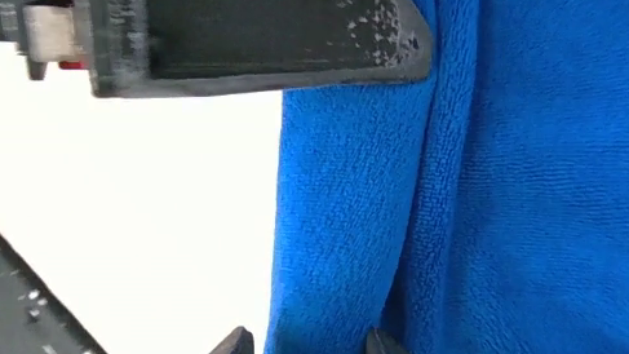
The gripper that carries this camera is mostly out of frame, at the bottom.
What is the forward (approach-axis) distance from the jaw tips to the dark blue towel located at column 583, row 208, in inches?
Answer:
That'd be 1.1 in.
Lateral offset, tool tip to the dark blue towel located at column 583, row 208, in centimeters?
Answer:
Should be 7.3 cm right.
